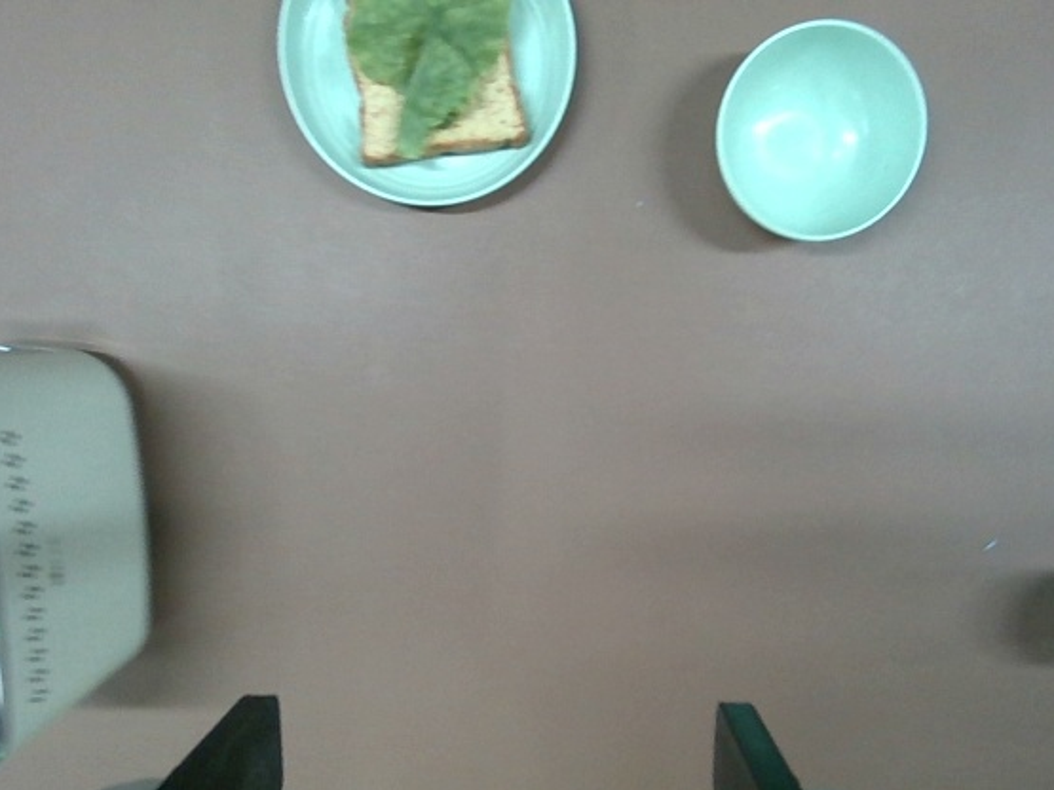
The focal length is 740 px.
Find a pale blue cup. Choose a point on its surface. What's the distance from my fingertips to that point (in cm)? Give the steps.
Where the fingertips would meet: pixel (499, 742), depth ~ 16.4 cm
Pale blue cup: pixel (825, 109), depth ~ 50.5 cm
Ahead = object depth - fingertip depth = 50.5 - 16.4 = 34.1 cm
Right of the fingertips ~ 20.4 cm
Down from the fingertips ~ -30.8 cm
Total distance = sqrt(ahead**2 + right**2 + down**2) = sqrt(34.1**2 + 20.4**2 + (-30.8)**2) = 50.3 cm
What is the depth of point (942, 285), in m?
0.54
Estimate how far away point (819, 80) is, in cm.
49.5
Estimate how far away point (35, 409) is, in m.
0.44
